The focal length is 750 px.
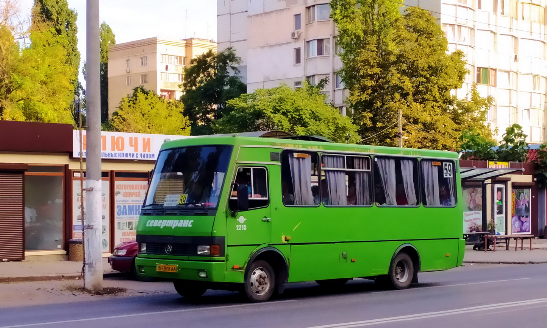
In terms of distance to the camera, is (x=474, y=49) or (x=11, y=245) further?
(x=474, y=49)

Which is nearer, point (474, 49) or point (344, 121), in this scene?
point (344, 121)

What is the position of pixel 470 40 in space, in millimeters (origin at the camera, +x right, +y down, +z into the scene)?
(16150, -10115, 61344)

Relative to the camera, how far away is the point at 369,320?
35.2 feet

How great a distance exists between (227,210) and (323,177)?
2.49 m

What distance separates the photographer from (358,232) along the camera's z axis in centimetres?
1468

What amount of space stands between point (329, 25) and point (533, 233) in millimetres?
29293

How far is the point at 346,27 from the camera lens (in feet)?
150

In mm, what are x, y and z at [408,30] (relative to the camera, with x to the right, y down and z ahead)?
(8369, -8287, 46281)

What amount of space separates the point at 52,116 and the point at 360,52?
18885 mm

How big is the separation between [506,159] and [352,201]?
29838mm

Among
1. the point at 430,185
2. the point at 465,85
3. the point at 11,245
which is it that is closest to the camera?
the point at 430,185

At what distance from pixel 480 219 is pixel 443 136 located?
48.2 ft

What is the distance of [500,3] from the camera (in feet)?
212

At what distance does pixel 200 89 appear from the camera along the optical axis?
2896 inches

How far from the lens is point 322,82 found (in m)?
59.3

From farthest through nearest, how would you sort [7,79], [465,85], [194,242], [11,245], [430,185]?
[465,85] > [7,79] > [11,245] > [430,185] > [194,242]

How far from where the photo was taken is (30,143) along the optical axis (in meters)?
20.7

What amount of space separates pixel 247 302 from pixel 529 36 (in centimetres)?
6046

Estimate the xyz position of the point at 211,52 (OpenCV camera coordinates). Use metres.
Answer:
(-6.28, -11.22, 75.44)

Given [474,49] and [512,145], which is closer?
[512,145]

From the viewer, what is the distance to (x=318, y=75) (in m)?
63.1

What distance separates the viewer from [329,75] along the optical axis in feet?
204
